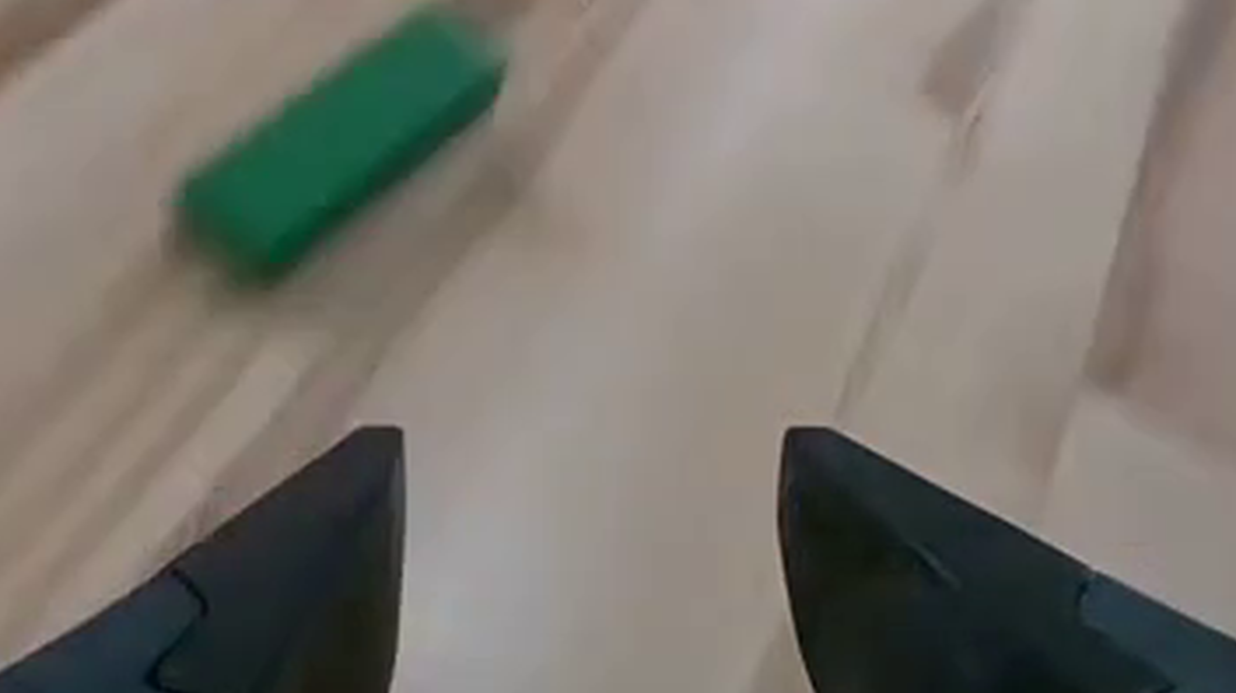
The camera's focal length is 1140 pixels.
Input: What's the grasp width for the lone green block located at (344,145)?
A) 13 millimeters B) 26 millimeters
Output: B
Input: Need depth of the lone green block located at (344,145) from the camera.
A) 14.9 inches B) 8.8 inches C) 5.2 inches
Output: B
